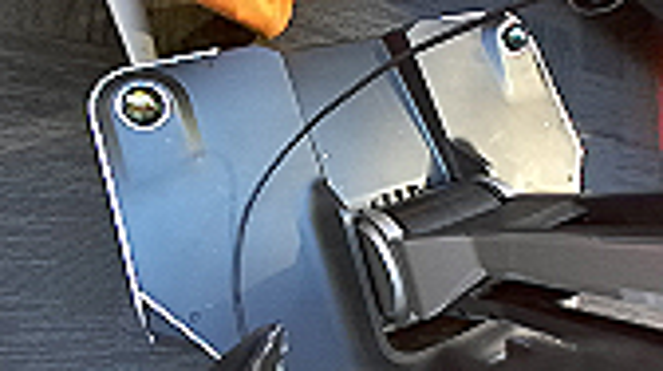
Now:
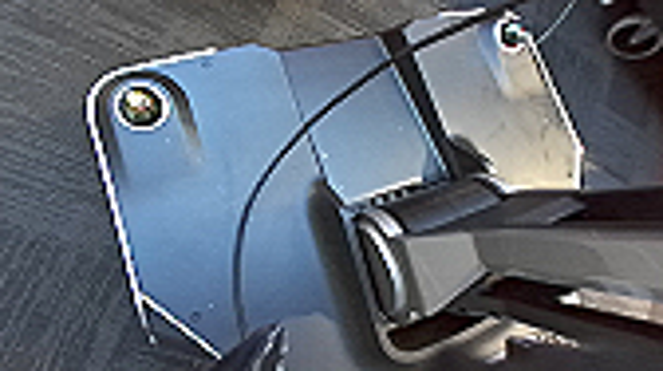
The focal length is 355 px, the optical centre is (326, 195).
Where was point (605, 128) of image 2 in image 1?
[593, 87]
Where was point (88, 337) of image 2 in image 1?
out of view
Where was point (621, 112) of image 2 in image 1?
[605, 64]
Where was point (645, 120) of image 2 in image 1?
[629, 64]
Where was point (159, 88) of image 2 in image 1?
moved
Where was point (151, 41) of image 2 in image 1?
hidden
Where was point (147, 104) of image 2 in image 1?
moved
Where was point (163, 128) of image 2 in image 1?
moved
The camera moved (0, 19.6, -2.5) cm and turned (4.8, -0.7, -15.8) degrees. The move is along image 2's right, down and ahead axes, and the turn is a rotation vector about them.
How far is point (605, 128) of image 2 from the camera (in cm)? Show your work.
Match in image 1: (593, 87)
Lens distortion: small
Without the rotation = (593, 87) rotated by (-4.8, 0.7, 15.8) degrees = (612, 194)
Parallax in y = 194 - 128 = 66 px
Pixels from centre = 194 - 195 = -1 px
Depth = (focal length * move down - pixels from centre * move ahead) / parallax = (355 * 19.6 - (-1) * (-2.5)) / 66 = (6958 - 2.5) / 66 = 6955.5 / 66 = 105.4 cm
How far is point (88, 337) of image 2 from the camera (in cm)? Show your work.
Match in image 1: out of view, so can't triangulate
Depth: about 58.0 cm
